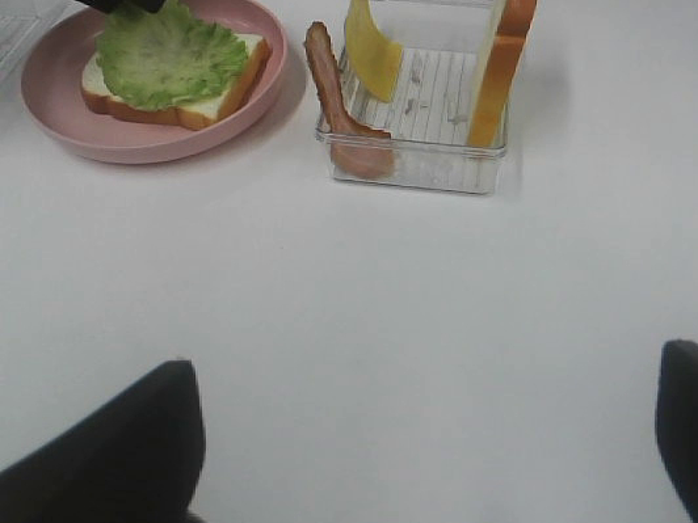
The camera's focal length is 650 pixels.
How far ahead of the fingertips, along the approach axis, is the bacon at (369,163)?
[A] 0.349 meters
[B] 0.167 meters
[A]

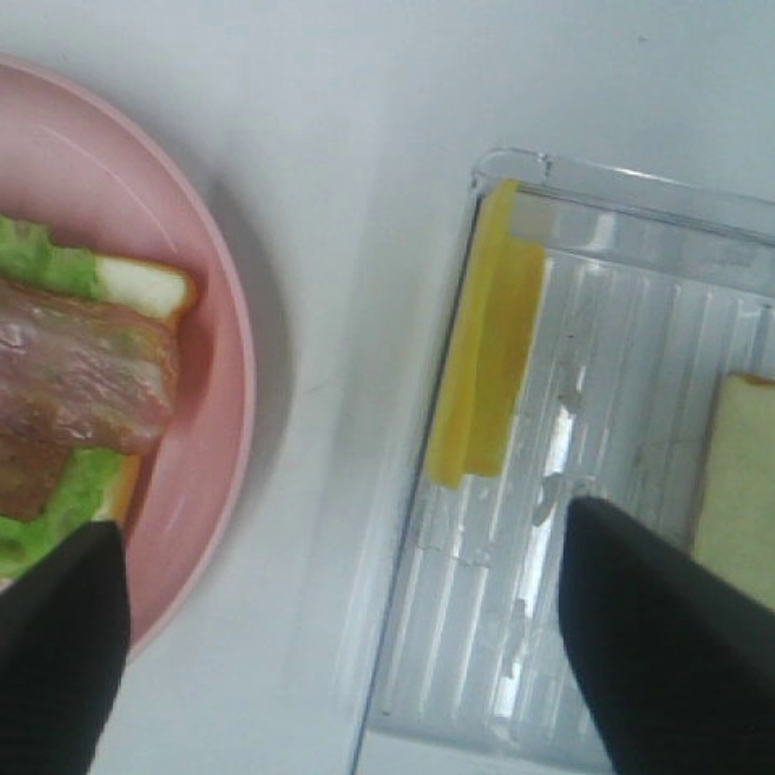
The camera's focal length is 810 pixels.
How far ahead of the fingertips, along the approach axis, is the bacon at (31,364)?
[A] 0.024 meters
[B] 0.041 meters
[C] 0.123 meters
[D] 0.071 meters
[C]

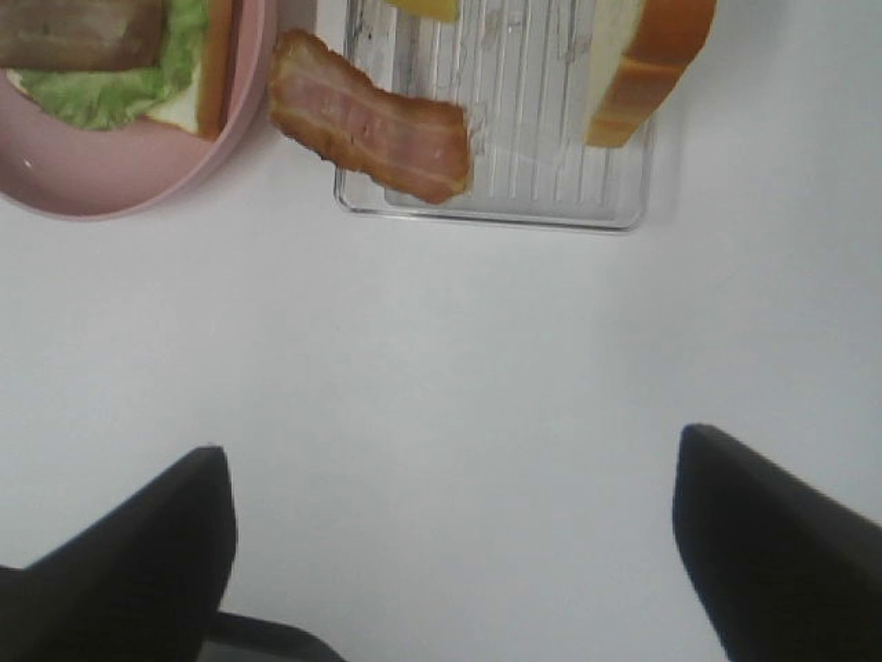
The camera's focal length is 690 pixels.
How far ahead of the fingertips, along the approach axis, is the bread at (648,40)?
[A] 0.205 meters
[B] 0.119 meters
[B]

